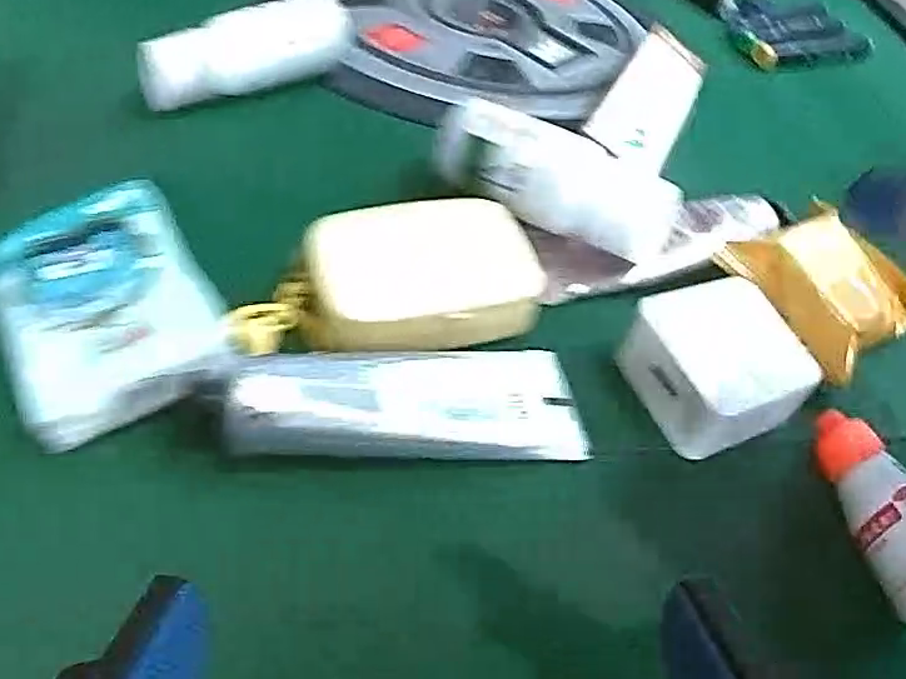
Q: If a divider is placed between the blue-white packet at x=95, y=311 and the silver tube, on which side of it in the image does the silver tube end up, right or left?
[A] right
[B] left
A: [A]
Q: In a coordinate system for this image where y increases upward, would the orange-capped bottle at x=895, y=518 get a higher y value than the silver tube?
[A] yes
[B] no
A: [B]
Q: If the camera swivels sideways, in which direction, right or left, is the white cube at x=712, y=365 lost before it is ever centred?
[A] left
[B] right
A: [A]
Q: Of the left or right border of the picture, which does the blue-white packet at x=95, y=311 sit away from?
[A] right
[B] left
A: [A]
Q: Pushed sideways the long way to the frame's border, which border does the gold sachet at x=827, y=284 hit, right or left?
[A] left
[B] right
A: [A]
